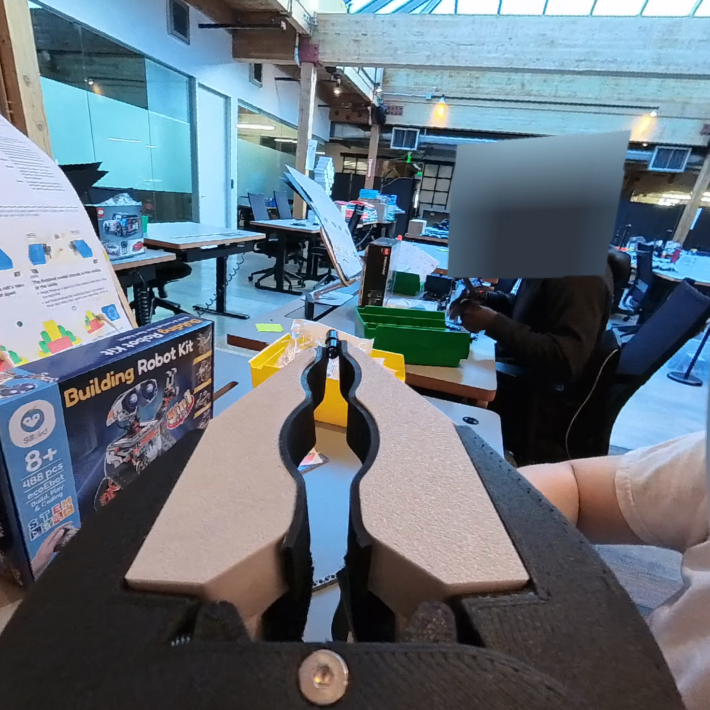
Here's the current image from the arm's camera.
<question>Which sits closer to the camera, the spot at pixel (71, 448) or the spot at pixel (533, 20), in this frame?</question>
<answer>spot at pixel (71, 448)</answer>
<question>how far apart the spot at pixel (669, 287) and the spot at pixel (206, 648)
Measure in cm.</question>
<answer>520.6</answer>
<question>How far does the camera sit from the spot at pixel (669, 287), in cm?</question>
<answer>423.4</answer>
<question>What's nearer the camera in this picture, the spot at pixel (206, 648) or the spot at pixel (303, 328)?</question>
<answer>spot at pixel (206, 648)</answer>
